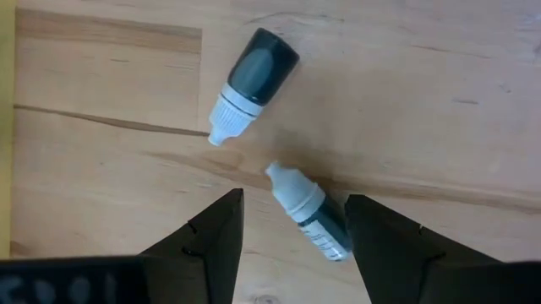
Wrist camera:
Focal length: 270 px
Please tell me the depth of the small bottle near 305,202 as seen from the camera. Report lengths in inches. Leave out the unit. 4
